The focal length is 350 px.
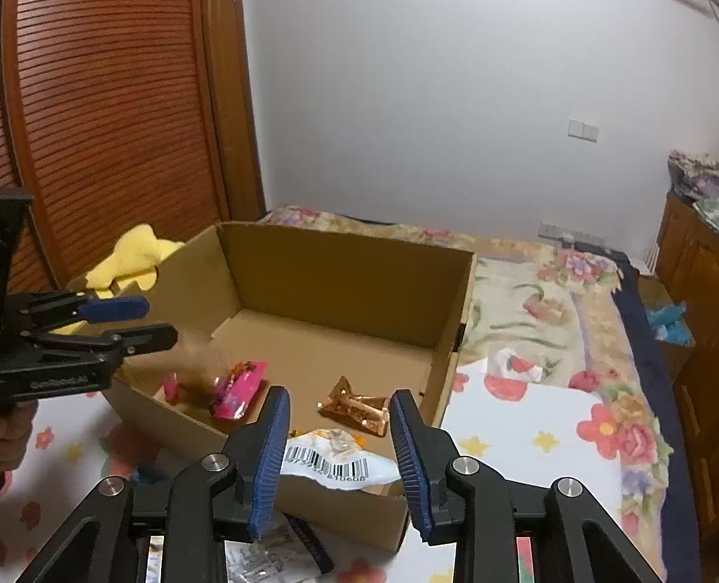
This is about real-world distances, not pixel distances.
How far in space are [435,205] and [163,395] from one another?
1.910 meters

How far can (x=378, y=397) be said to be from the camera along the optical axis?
0.326 m

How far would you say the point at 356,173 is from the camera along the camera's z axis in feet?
6.812

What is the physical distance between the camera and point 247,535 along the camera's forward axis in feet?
0.206

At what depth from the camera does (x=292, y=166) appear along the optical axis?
7.244 ft

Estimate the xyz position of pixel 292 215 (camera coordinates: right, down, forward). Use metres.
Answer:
(-0.269, -0.311, 1.395)

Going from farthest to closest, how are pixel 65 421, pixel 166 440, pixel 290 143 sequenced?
pixel 290 143
pixel 65 421
pixel 166 440

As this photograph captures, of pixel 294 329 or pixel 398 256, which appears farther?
pixel 294 329

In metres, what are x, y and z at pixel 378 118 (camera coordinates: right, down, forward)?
(0.119, -0.982, 1.842)

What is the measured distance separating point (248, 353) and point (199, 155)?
100.1cm

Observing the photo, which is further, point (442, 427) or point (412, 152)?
point (412, 152)

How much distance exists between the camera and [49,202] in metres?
0.612

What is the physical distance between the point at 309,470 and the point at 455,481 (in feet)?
0.316

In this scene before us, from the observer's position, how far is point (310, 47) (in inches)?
67.39

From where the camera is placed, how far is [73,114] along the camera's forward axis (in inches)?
23.90

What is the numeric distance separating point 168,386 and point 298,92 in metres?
2.061

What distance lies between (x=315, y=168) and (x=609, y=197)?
1788mm

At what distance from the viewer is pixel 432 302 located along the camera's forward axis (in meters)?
0.355

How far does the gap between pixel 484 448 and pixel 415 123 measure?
1.858 meters

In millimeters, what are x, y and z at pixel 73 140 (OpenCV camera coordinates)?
(-732, -407, 632)

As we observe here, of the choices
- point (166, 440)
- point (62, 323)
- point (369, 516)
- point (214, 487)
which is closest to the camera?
point (214, 487)

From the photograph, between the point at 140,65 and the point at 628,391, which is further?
the point at 140,65

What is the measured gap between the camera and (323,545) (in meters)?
0.212
